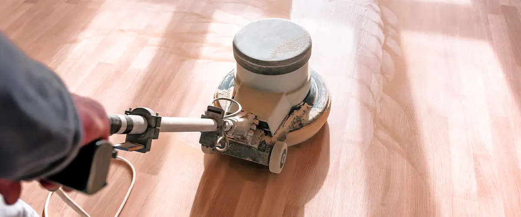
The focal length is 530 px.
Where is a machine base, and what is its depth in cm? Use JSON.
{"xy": [291, 125], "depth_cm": 165.4}
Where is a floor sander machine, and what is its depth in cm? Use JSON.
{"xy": [235, 110], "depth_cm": 156.1}
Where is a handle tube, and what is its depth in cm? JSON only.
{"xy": [187, 124], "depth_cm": 121.9}
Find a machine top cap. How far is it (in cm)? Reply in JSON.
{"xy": [272, 46], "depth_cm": 153.8}
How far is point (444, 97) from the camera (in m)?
1.925
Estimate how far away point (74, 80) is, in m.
2.010
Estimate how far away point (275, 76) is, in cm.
153.6
